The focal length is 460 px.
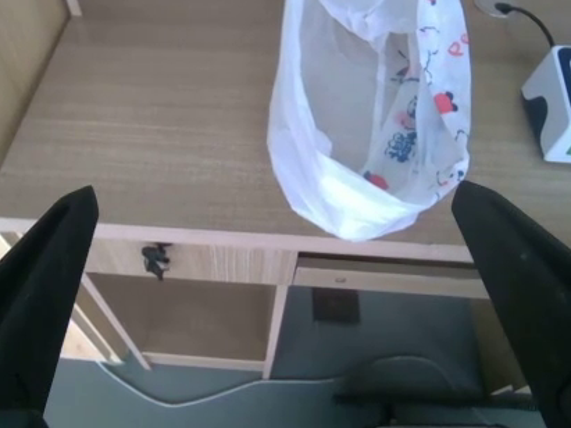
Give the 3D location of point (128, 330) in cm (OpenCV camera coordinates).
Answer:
(-29.6, 21.9, 84.1)

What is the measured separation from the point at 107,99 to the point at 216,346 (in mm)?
630

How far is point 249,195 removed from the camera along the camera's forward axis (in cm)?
47.3

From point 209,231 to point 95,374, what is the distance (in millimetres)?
791

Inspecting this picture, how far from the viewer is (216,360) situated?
0.990 meters

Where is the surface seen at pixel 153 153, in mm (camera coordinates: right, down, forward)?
(-144, -65, 491)

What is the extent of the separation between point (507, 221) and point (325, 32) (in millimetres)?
537

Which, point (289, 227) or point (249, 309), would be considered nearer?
point (289, 227)

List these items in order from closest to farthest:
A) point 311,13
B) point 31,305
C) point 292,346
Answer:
point 31,305 → point 311,13 → point 292,346

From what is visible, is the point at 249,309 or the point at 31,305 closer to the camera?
the point at 31,305

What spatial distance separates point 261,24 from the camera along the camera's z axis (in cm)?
63.6

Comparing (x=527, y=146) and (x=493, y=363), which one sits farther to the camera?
(x=493, y=363)

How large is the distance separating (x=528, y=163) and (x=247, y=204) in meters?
0.308

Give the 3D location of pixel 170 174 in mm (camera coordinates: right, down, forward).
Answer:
(-122, -41, 477)

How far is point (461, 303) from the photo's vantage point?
1.234 meters

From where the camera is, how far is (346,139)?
52.6 cm

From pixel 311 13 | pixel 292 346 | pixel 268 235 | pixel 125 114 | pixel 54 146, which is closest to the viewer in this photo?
pixel 268 235

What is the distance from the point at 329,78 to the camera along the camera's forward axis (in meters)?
0.575

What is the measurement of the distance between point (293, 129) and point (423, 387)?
90.3 centimetres

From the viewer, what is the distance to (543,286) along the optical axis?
0.099 m

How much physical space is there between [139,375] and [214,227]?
0.757m

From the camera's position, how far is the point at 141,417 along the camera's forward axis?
1001mm

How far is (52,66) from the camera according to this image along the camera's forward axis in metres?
0.555
